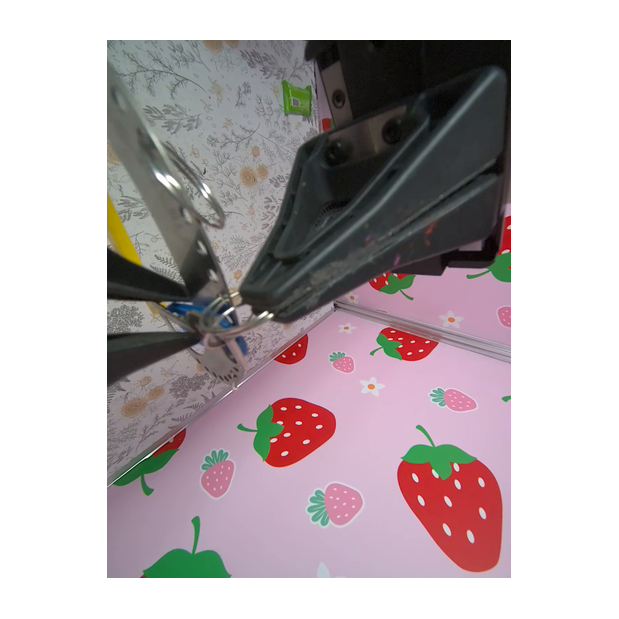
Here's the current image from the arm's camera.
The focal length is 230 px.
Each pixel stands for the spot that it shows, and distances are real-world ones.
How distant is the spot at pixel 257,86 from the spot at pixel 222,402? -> 0.737 m
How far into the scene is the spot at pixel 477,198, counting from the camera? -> 0.068 m
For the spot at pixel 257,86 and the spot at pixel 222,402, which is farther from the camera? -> the spot at pixel 222,402
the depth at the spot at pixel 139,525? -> 0.416 m
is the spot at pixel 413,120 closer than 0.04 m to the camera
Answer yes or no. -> no
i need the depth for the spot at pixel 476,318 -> 0.660 m
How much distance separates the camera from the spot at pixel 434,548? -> 0.351 m
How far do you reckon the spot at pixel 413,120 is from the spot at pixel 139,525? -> 0.665 m
